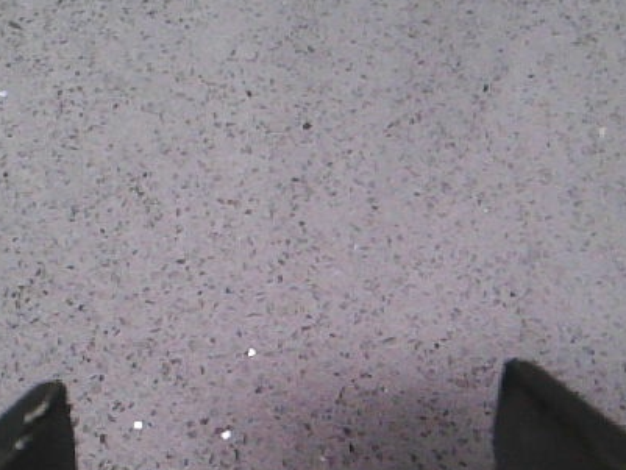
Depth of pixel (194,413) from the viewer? The camera is 24.3 cm from pixel (194,413).
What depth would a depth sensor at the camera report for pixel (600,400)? About 25.5 cm.
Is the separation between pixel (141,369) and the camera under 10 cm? no
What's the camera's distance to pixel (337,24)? It's 31.5 cm away.
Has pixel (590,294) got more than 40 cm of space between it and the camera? no
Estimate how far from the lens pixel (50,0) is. Roughly 31.0 cm.
